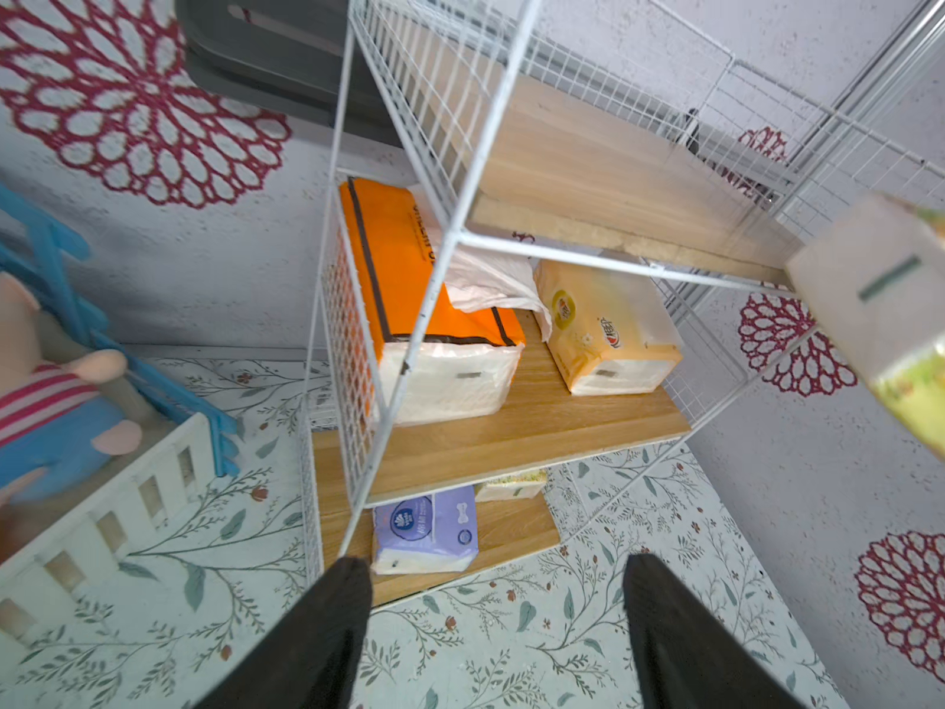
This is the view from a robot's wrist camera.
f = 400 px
Is the gripper currently to the right of the crib, so that it must move left? (yes/no)

yes

Would the gripper still be short of the crib after advancing 0.29 m in the direction it points? (yes/no)

no

remaining TCP advance to the purple tissue pack located at (426, 533)?

~0.208 m

The yellow-orange tissue pack located at (615, 338) is how far from the camera?

~0.311 m

Which way is the yellow-orange tissue pack located at (615, 338), left or right of the gripper jaws?

right

Find the left/right offset of the purple tissue pack located at (426, 533) relative to the tips of the gripper.

0.079 m to the left

